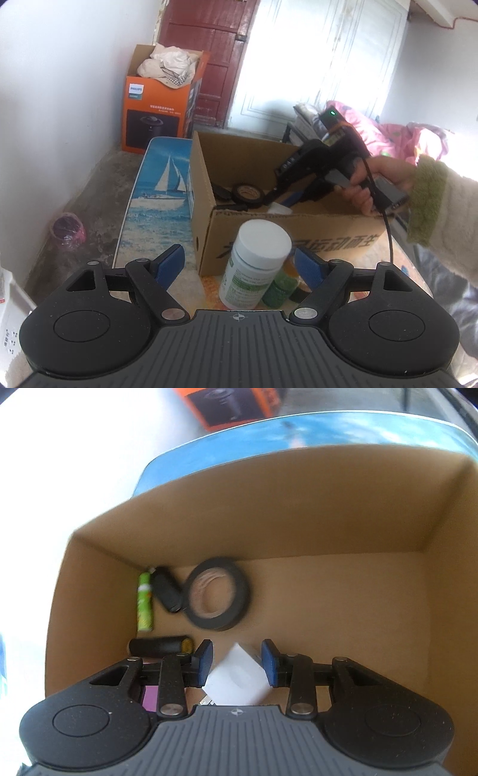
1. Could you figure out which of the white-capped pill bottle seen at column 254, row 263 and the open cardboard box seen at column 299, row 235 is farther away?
open cardboard box
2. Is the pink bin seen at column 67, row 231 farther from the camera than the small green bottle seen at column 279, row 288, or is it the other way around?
pink bin
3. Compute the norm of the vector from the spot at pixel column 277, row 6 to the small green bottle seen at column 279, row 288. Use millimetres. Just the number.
2168
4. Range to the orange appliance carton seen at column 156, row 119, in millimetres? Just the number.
1232
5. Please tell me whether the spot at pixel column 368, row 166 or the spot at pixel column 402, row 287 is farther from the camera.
spot at pixel column 368, row 166
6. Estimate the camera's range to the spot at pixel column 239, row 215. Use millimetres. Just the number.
212
